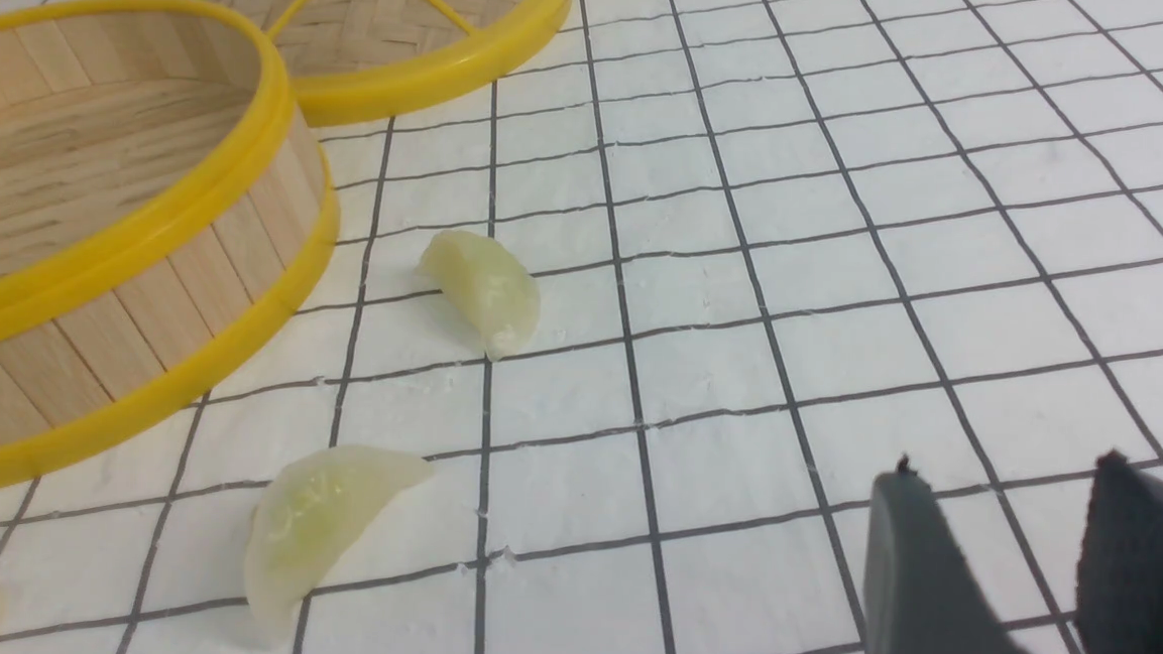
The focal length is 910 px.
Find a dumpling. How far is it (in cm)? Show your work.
Location: (323, 499)
Edge pixels: (271, 483), (346, 548)
Apparent size = √((346 − 271)² + (548 − 483)²) = 99 px
True size ≈ 2.7 cm
Depth = focal length × true size / apparent size = 910 × 2.7 / 99 = 24.8 cm
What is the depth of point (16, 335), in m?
0.264
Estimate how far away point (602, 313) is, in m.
0.322
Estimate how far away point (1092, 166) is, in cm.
35.0
